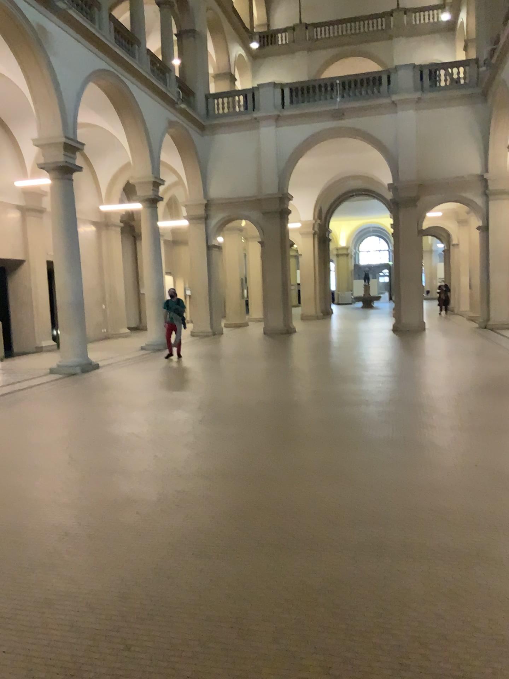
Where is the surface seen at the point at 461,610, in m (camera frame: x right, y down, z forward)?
(0.97, 1.30, 2.64)

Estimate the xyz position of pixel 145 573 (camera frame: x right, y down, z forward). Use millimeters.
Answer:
(-592, 1324, 3109)

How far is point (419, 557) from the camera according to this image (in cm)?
316

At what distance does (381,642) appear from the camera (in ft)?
8.00

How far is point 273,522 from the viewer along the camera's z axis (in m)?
3.70

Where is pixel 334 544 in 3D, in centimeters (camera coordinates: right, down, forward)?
(48, 126, 336)

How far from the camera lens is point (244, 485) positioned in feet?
14.5

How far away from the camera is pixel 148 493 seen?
14.2ft

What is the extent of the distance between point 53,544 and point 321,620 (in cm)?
182

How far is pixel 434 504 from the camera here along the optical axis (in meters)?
3.89

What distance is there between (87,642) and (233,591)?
732 mm

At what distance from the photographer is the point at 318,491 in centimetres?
424

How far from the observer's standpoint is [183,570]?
3119 mm

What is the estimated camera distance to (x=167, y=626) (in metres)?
2.62
